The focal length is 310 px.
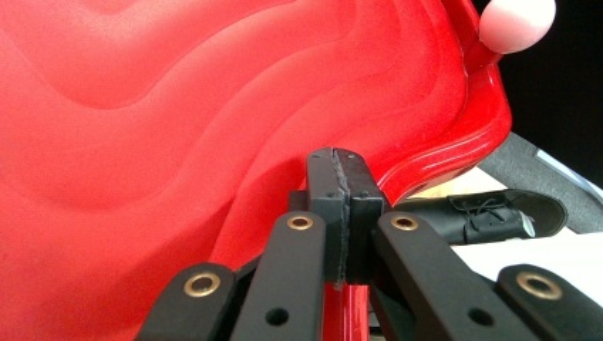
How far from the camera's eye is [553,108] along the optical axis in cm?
115.2

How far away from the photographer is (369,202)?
0.079 m

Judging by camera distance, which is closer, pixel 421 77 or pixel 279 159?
pixel 279 159

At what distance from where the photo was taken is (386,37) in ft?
0.488

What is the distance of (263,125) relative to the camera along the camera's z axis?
11.8cm

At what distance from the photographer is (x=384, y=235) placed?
0.227 feet

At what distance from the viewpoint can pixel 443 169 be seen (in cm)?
13.1

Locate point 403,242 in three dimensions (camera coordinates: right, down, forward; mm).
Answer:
(22, 15, 65)

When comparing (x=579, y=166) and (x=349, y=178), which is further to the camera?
(x=579, y=166)

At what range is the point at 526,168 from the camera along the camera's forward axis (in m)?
1.399

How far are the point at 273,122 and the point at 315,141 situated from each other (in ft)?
0.062

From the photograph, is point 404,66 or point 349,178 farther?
point 404,66

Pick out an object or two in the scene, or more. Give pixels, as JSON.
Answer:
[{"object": "lid", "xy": [177, 128]}]

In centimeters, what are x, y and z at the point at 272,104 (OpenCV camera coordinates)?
(-1.1, -2.6, 12.1)

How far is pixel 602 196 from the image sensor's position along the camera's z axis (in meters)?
1.375

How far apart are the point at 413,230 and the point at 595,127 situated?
149.2cm

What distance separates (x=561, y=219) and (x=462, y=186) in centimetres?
14.5

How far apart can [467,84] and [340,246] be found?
0.454ft
